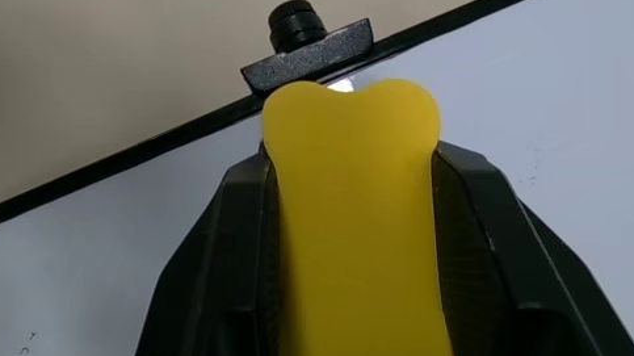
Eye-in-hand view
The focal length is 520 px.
1. The small black knob — how wide is it in reality (inches)? Use a full sentence.
A gripper closing on the small black knob needs an opening of about 0.5in.
2. closer one? the whiteboard / the yellow eraser
Use a full sentence.
For the whiteboard versus the yellow eraser, closer to the camera is the yellow eraser.
3. Can you tell how far the small black knob is from the camera (inches)? Use a full sentence.
The z-distance from the camera to the small black knob is 4.7in.
